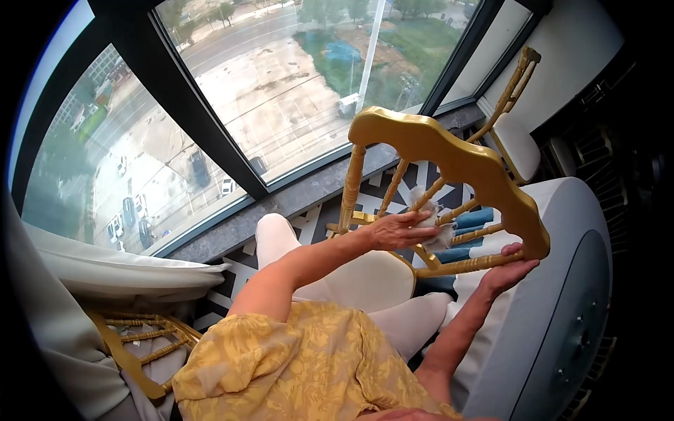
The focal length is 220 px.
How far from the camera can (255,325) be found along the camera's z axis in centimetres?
20.4

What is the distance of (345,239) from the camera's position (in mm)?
450

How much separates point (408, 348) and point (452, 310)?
0.21 m

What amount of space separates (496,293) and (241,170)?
2.593 ft

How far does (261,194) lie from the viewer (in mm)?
919

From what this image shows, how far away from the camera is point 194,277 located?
710 millimetres

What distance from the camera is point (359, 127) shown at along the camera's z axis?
0.29m

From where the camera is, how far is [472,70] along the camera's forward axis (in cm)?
120.2

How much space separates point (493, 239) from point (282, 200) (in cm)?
93.0

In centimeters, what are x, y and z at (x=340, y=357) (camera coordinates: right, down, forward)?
(0.3, 21.6, 25.2)

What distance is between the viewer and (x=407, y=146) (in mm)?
303

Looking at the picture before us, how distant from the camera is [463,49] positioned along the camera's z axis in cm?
59.9

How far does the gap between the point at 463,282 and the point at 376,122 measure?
0.62 meters

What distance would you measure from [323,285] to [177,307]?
724mm

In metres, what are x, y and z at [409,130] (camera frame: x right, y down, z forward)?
(0.099, -0.107, 0.278)

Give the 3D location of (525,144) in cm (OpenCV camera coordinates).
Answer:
(107.0, -35.6, 83.6)

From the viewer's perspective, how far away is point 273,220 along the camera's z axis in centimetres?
70.9

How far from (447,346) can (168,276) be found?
2.822 ft
